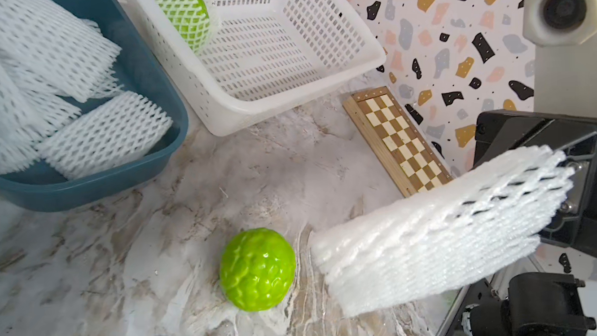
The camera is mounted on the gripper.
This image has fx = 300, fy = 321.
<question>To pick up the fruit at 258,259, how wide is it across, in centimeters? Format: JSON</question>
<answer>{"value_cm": 6.9}</answer>
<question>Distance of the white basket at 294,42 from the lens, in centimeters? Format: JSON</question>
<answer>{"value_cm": 56.6}</answer>
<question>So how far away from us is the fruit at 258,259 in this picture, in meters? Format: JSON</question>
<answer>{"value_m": 0.272}</answer>
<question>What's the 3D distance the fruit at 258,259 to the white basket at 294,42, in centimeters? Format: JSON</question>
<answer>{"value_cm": 42.6}</answer>
